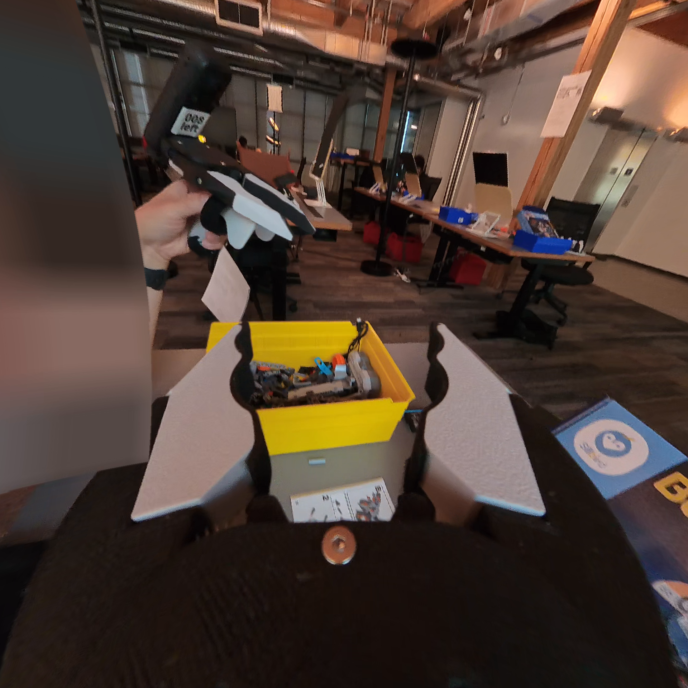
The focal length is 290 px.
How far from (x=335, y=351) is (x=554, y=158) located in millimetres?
3338

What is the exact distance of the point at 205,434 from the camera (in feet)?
0.247

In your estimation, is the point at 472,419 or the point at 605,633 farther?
the point at 472,419

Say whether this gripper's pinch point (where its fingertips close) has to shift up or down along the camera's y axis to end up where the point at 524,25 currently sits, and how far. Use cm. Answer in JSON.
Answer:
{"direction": "up", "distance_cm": 354.6}

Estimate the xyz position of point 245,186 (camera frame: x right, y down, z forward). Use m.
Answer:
(-0.112, -0.178, 0.327)

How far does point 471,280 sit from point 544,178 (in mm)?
1111

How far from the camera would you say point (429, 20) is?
4.467m

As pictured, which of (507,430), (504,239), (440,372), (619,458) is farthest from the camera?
(504,239)

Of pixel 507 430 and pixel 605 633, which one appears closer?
pixel 605 633

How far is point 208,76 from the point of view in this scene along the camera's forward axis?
264 millimetres

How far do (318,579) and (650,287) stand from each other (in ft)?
21.339

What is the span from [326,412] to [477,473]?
1.021ft

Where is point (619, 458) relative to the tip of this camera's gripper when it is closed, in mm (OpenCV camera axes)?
(218, 103, 74)

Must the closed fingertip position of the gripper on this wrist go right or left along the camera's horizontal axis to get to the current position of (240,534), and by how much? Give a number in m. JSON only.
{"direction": "left", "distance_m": 0.017}

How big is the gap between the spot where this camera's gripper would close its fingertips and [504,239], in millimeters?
2496

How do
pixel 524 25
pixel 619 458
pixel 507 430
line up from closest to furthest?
pixel 507 430, pixel 619 458, pixel 524 25

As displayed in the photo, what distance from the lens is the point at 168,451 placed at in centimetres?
7.1

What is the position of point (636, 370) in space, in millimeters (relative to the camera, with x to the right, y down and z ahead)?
(2229, 203, 2196)

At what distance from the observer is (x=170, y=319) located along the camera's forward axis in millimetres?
1966

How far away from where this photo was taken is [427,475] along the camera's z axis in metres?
0.071

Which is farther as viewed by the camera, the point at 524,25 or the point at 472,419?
the point at 524,25

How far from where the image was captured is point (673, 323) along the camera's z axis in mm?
3178

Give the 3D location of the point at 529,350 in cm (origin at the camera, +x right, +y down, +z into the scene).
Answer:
(144.7, 5.2, 224.8)

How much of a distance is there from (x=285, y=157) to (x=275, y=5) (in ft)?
15.754

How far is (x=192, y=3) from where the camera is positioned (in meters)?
4.251

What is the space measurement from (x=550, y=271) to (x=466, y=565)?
320.1cm

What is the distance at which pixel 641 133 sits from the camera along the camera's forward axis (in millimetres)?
4710
